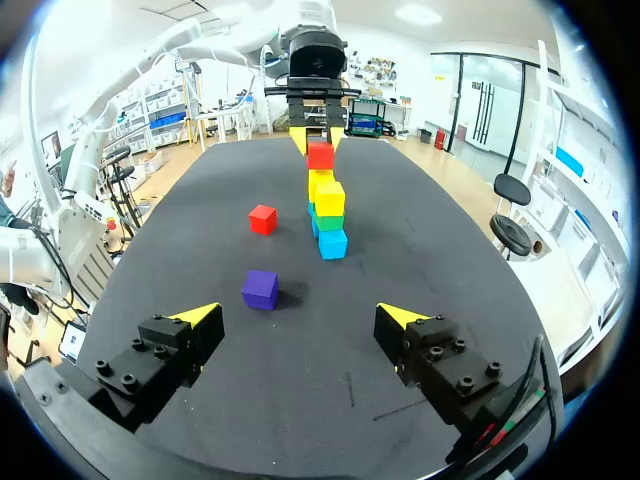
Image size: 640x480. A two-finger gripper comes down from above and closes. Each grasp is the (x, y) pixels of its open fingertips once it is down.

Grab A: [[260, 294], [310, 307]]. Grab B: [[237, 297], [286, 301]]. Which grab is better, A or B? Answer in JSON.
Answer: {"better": "B", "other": "finger_hits_object"}

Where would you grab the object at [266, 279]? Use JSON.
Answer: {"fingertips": [[240, 290], [286, 299]]}

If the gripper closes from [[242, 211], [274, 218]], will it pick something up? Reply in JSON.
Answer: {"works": false, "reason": "finger_hits_object"}

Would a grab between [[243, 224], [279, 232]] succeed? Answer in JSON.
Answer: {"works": true}

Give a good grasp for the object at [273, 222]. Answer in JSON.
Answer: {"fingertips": [[240, 235], [281, 212]]}

